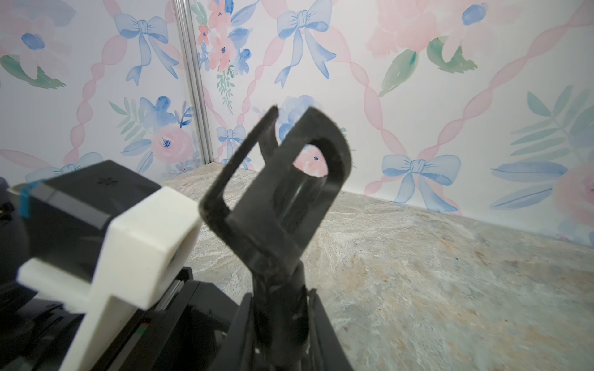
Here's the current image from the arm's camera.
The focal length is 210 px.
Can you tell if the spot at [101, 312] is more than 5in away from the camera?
Nope
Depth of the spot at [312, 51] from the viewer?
19.8in
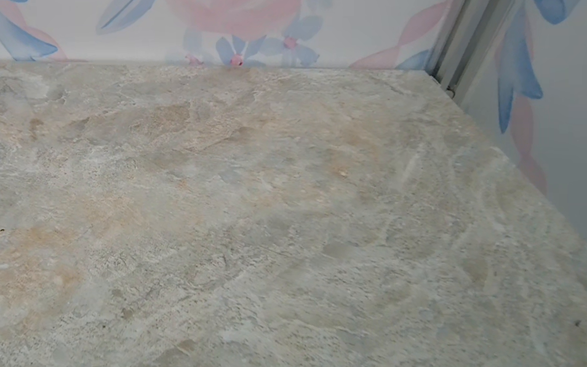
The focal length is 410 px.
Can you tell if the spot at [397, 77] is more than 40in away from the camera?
Nope
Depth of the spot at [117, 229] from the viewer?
9.7in
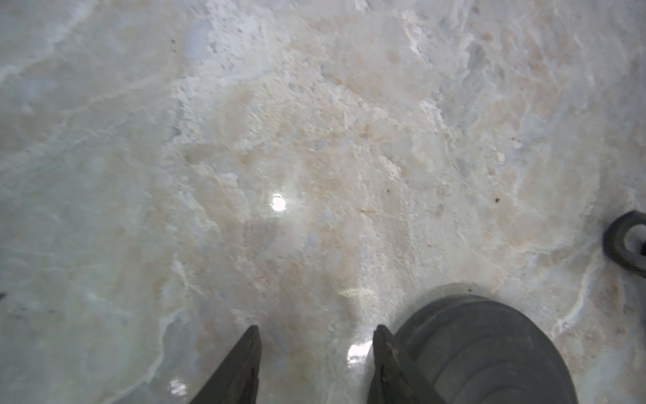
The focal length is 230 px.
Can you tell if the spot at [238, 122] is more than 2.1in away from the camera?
Yep
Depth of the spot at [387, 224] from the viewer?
4.8in
